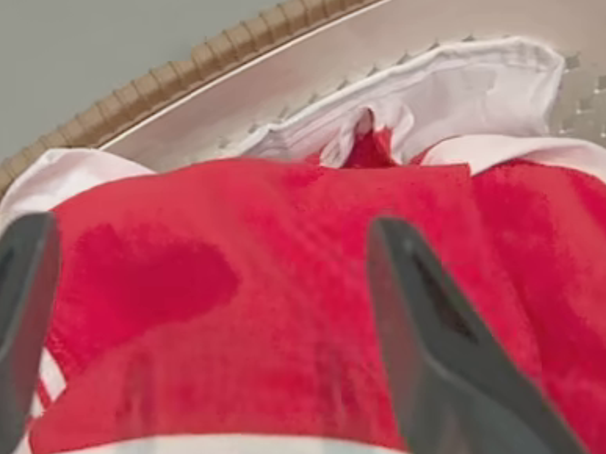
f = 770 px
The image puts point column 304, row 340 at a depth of 7.5 in.
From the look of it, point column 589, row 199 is 10.4 in from the camera.
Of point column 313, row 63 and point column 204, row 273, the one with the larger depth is point column 313, row 63.
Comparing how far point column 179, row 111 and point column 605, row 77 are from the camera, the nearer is point column 179, row 111.
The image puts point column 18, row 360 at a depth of 3.3 in.
